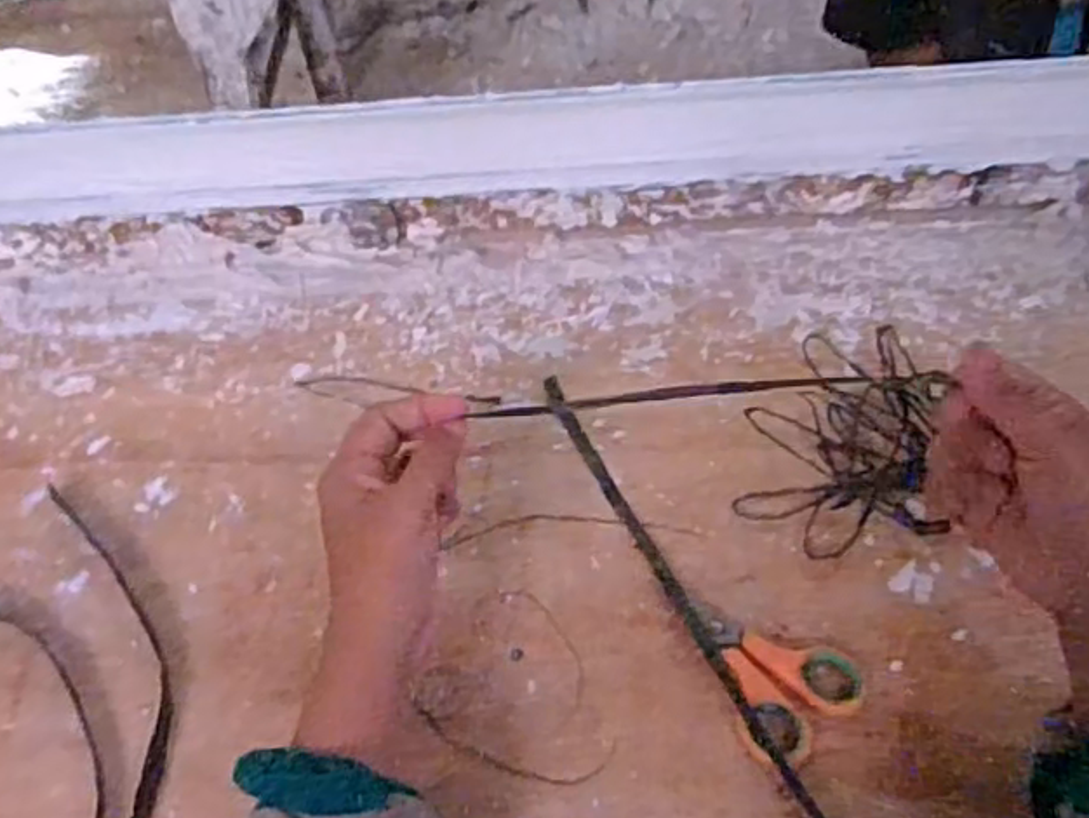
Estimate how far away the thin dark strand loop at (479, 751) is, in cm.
49.5
